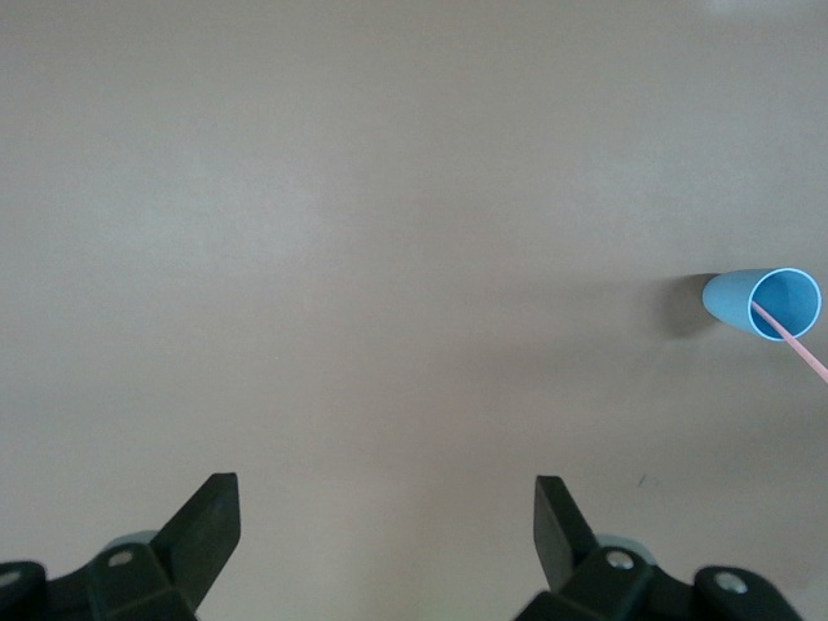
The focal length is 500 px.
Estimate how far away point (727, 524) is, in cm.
66.9
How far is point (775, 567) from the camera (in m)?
0.680
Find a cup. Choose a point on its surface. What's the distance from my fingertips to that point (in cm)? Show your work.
Where the fingertips would meet: pixel (386, 505), depth ≈ 16.4 cm
Cup: pixel (763, 302), depth ≈ 59.1 cm
Forward = object depth - fingertip depth = 59.1 - 16.4 = 42.7 cm
Right of the fingertips ≈ 42.1 cm
Down from the fingertips ≈ -7.9 cm
Straight-line distance = √(forward² + right² + down²) = √(42.7² + 42.1² + (-7.9)²) = 60.5 cm
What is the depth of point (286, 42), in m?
0.563
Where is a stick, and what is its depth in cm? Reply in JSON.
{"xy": [800, 348], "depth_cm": 48.3}
